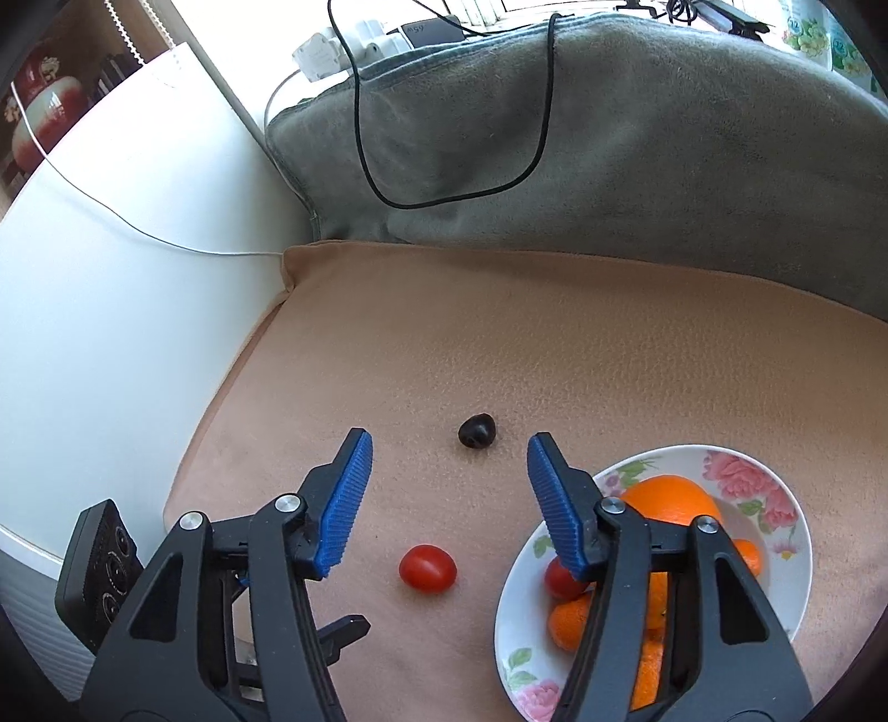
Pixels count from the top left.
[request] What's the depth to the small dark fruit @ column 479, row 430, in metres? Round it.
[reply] About 0.21m from the camera.
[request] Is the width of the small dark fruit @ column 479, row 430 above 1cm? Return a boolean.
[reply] true
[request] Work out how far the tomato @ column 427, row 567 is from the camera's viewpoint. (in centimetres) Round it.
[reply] The camera is 17cm from the tomato @ column 427, row 567.
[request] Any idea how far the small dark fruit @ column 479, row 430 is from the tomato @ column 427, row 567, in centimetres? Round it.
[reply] I'd say 9cm.
